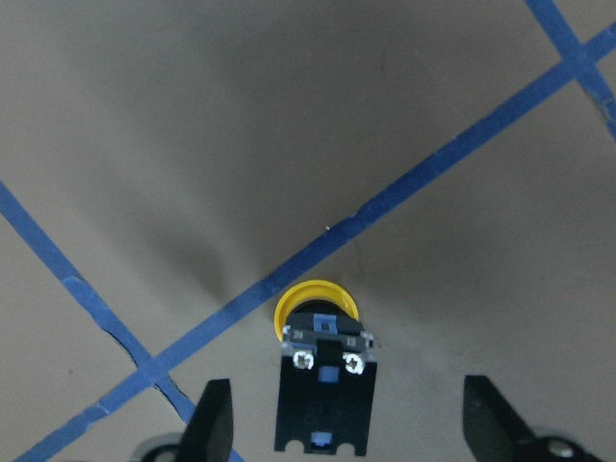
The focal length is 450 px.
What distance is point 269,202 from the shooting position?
0.668ft

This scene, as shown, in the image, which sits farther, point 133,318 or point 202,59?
point 133,318

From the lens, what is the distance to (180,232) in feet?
0.675

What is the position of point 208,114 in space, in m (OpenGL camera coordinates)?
(-0.047, 0.051, -0.196)

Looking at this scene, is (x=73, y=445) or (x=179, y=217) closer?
(x=179, y=217)

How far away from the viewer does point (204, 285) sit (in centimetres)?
21.1

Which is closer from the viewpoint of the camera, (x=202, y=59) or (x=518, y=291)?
(x=202, y=59)

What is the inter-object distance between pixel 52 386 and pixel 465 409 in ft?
0.640

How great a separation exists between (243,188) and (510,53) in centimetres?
12.9

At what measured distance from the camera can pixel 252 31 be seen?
189mm

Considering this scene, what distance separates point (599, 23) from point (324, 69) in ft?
0.388

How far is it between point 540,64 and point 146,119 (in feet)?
0.563

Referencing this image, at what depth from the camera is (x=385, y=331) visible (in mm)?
217

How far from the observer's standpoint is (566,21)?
7.48 inches

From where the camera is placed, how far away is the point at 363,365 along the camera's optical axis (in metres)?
0.159

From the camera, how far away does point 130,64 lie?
191 millimetres

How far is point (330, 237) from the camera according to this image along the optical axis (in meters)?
0.207

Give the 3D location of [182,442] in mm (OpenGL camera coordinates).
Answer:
(-32, -50, -107)

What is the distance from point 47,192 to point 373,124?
14.8cm

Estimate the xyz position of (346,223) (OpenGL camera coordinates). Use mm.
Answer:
(14, 3, -206)

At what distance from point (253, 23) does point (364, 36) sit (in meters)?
0.047
